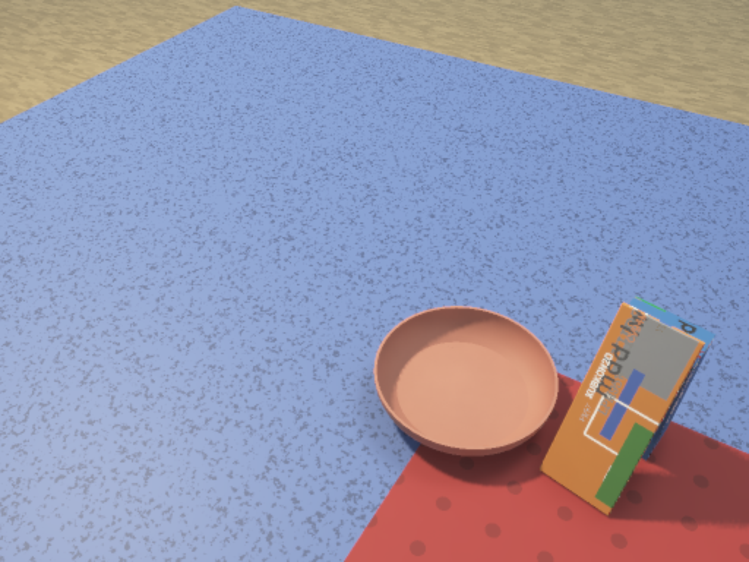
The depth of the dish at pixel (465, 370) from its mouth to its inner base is 21mm.
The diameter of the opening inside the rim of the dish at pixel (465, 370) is 112mm.
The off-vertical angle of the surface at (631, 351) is 28 degrees.
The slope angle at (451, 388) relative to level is 0 degrees.
